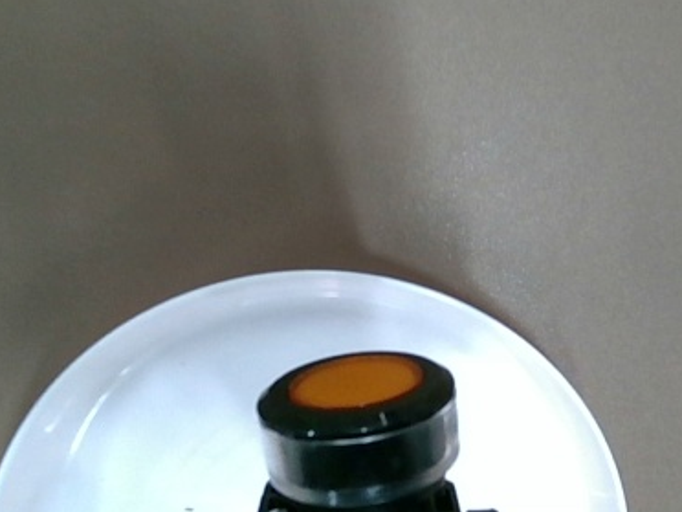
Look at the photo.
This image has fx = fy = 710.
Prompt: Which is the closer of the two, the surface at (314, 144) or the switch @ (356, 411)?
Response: the switch @ (356, 411)

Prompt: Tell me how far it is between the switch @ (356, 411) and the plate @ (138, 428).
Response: around 10.7 cm

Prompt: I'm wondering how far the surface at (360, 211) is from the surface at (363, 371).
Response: around 7.1 cm

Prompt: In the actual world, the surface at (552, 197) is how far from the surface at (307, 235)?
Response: around 7.1 cm

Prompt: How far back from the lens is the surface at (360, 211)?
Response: around 20.3 cm

